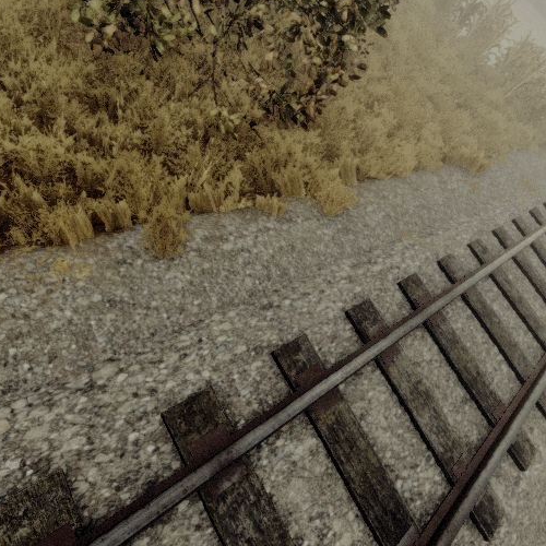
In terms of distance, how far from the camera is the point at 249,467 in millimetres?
2530

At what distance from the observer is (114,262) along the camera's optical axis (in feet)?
10.2

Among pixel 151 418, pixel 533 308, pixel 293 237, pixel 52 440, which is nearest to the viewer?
pixel 52 440

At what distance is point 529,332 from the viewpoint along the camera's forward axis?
517 cm

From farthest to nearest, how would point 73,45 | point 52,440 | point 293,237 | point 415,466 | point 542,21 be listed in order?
point 542,21, point 73,45, point 293,237, point 415,466, point 52,440

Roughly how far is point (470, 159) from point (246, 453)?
752cm

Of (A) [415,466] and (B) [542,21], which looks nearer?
(A) [415,466]

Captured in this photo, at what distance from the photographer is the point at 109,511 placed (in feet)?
6.98

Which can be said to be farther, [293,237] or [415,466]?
[293,237]

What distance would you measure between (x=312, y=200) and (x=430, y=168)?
3611 mm

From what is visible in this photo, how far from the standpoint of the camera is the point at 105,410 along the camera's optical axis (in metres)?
2.39

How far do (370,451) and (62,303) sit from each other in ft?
9.29

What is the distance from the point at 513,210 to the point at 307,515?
7216 mm

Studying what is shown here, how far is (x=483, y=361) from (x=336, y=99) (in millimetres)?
5112

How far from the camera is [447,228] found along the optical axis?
565 cm

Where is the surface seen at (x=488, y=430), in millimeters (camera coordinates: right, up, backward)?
(2459, -1801, -3835)

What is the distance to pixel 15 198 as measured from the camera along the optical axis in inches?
128

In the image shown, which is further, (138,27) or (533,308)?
(533,308)

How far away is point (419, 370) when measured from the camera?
3.81 m

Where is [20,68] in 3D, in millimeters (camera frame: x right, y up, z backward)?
(-2547, 2061, -3697)

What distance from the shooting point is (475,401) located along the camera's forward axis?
3922 millimetres

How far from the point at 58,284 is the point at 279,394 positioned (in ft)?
6.52

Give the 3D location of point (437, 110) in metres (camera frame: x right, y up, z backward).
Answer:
(4.22, 4.13, -8.93)
